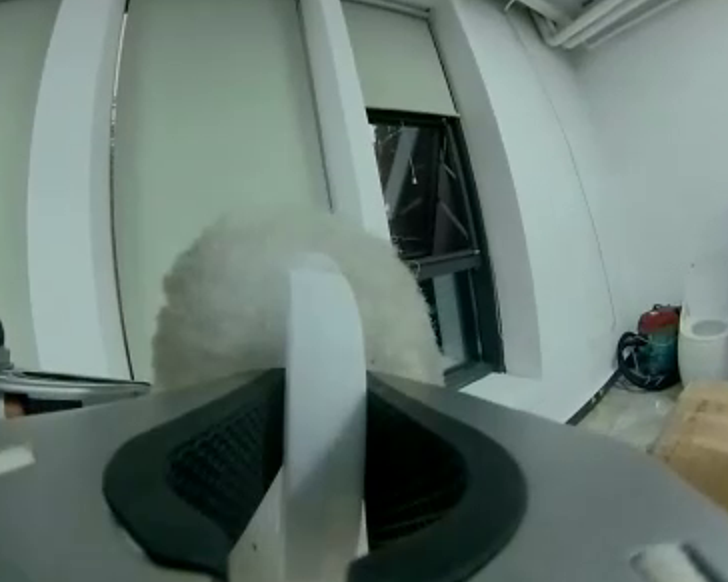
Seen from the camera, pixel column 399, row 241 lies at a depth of 158 cm.
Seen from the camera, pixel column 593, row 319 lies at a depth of 171 cm.
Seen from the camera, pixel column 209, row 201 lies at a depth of 92 cm.
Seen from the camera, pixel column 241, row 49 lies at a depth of 92 cm.
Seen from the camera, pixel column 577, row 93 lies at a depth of 183 cm.
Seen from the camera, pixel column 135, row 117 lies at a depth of 77 cm.
